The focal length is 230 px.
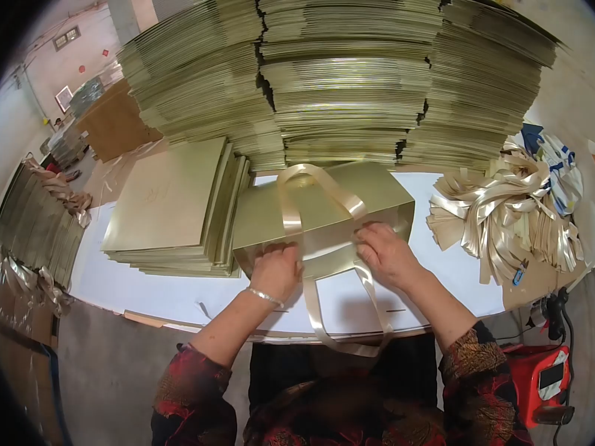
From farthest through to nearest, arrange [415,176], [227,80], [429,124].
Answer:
[415,176]
[429,124]
[227,80]

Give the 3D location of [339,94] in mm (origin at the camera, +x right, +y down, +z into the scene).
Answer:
(74, -243, 379)

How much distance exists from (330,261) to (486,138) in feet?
1.725

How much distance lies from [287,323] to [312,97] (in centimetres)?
43.5

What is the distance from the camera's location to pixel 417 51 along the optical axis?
0.913 feet

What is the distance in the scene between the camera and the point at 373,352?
15.23 inches

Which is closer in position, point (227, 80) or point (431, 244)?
point (227, 80)

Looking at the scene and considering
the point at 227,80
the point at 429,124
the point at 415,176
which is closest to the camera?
the point at 227,80

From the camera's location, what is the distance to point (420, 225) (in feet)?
1.544

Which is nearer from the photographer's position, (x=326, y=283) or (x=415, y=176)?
(x=326, y=283)

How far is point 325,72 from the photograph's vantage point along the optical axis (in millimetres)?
342

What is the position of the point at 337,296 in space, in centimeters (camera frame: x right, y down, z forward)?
(7.4, 14.1, 41.8)

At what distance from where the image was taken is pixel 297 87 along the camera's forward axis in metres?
0.375

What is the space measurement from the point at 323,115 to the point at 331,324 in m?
0.412

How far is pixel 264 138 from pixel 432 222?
449mm

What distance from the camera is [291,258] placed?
382mm

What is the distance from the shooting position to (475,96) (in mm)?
324

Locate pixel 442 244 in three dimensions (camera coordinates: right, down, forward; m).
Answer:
(0.326, 0.049, 0.438)

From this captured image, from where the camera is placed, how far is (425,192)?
19.74 inches

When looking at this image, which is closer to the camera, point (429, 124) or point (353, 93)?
point (353, 93)

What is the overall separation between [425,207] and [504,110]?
338 mm

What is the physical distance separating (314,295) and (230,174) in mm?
338

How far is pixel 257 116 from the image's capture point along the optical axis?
45.7 centimetres
